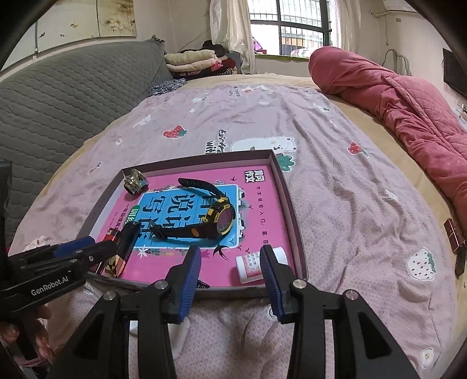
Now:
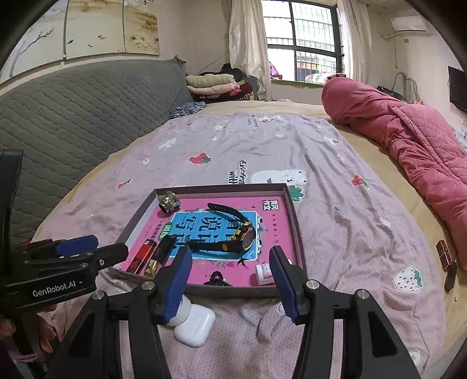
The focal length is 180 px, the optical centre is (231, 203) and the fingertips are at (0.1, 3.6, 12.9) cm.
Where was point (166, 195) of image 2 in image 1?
[131, 174]
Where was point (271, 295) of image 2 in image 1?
[259, 295]
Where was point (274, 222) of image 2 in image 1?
[259, 196]
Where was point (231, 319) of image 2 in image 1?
[210, 326]
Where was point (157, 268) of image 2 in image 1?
[118, 264]
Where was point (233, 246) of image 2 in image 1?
[206, 230]
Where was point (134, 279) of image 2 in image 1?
[97, 278]
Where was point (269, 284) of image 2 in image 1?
[255, 283]
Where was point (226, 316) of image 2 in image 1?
[204, 322]
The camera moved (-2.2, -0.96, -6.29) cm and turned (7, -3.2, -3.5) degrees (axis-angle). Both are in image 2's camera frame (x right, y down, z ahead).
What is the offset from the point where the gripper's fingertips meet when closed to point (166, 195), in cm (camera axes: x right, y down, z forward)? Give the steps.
In image 1: (131, 174)
Lens distortion: too large to triangulate
Estimated depth: about 35.5 cm
Right of the camera: about -13.6 cm
Down from the camera: about -1.7 cm
Offset = (right, down, depth) - fingertips = (-13.6, -1.7, 35.5) - (0.1, 3.6, 12.9) = (-13.7, -5.3, 22.6) cm
Is that point where the fingertips would close? no
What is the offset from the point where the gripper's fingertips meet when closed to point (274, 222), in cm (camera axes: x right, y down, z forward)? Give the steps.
In image 1: (259, 196)
Lens distortion: small
With the camera's turn undone = (259, 196) rotated by (-7, 3.2, 3.5) degrees = (269, 220)
Disparity in x = 269 - 274 = -5 px, too small to triangulate
Estimated depth: about 31.4 cm
Right of the camera: about 7.6 cm
Down from the camera: about 3.2 cm
Offset = (right, down, depth) - fingertips = (7.6, 3.2, 31.4) - (0.1, 3.6, 12.9) = (7.5, -0.4, 18.5) cm
Is that point where the fingertips would close? no
